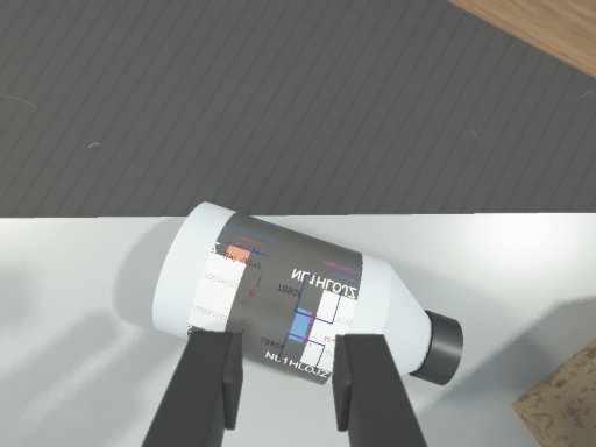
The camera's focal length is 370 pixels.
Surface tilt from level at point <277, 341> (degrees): 27°
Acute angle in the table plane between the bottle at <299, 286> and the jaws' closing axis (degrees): 17°
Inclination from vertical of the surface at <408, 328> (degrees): 52°
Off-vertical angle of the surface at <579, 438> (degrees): 0°
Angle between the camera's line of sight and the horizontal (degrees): 85°
